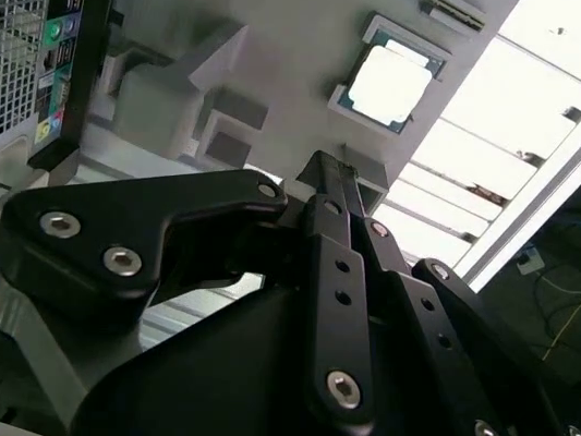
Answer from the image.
the surface at 477,340 depth estimate: 99 millimeters.
nearer of the surface at 375,61 and the surface at 280,356: The surface at 280,356.
depth reading for the surface at 494,83: 284 millimeters.
the cpu seen at 392,85 depth from viewpoint: 270 millimeters.
camera range to the surface at 174,118: 163 millimeters.
the surface at 553,228-the surface at 479,267 closer to camera: The surface at 479,267.
